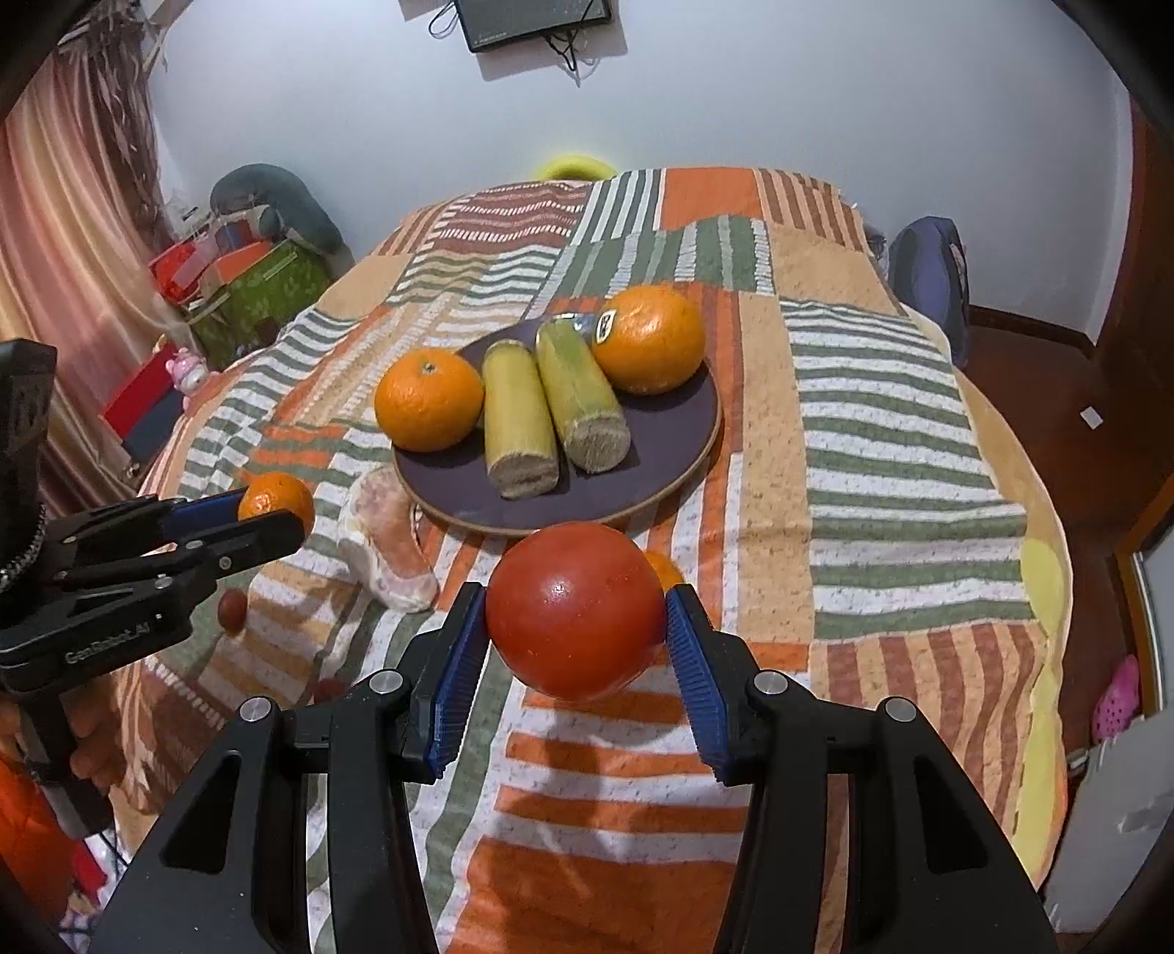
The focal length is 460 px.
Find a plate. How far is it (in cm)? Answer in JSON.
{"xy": [682, 470], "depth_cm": 21.0}
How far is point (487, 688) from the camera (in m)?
0.174
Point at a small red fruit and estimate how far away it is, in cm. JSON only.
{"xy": [232, 612], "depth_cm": 20.4}
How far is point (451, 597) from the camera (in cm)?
20.4
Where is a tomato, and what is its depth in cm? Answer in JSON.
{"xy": [574, 608], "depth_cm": 10.1}
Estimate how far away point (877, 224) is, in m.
0.964
